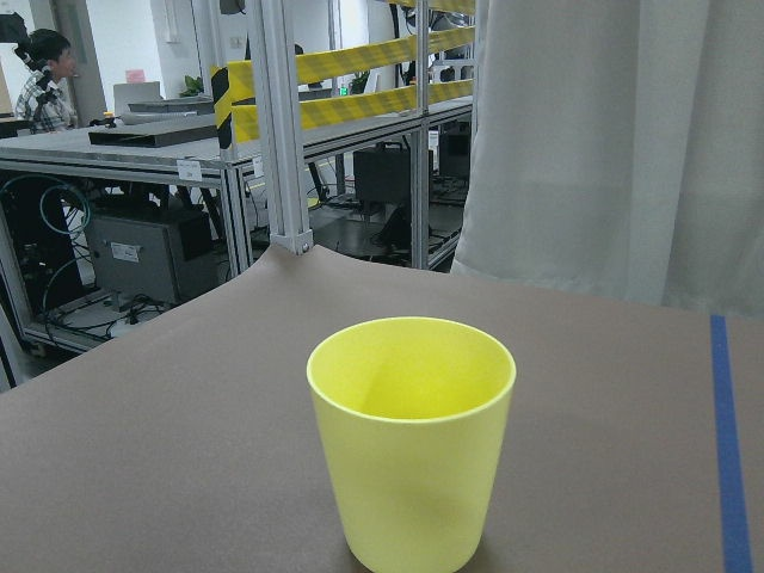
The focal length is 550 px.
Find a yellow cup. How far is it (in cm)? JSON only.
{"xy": [412, 390], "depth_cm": 25.2}
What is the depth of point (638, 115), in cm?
86.0
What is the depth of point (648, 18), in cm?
81.4
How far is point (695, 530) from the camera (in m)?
0.241
